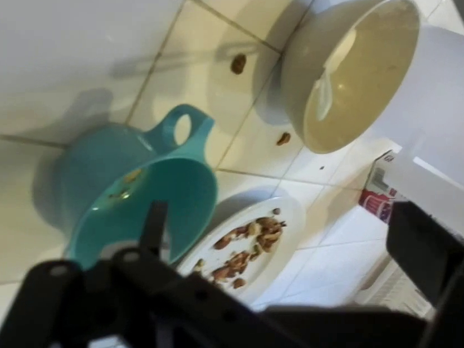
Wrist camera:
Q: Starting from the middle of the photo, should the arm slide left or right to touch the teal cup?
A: Left.
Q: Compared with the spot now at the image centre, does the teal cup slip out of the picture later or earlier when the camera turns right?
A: Earlier.
